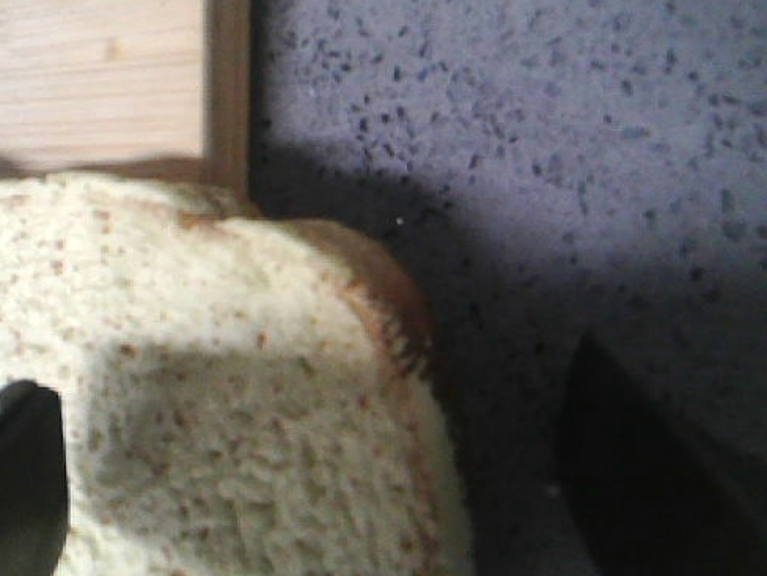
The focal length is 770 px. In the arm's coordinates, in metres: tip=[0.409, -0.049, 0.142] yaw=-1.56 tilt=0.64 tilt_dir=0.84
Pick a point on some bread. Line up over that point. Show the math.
Bread: pixel (220, 380)
Where the gripper would land: (311, 430)
Error right in the picture ≈ -0.015 m
Error up in the picture ≈ 0.007 m
Picture right, in the arm's axes = (cos(yaw), sin(yaw)) = (cos(-1.56), sin(-1.56)) = (0.011, -1.000)
Picture up, in the arm's axes = (-sin(yaw), cos(yaw)) = (1.000, 0.011)
Move = error right * picture right + error up * picture up = -0.015 * (0.011, -1.000) + 0.007 * (1.000, 0.011) = (0.007, 0.015) m
Target = tip + move = (0.409, -0.049) + (0.007, 0.015) = (0.416, -0.034) m
Distance to move = sqrt(0.007^2 + 0.015^2) = 0.017 m
Lined up before moving (within 0.02 m)? 0.017 < 0.02, so yes
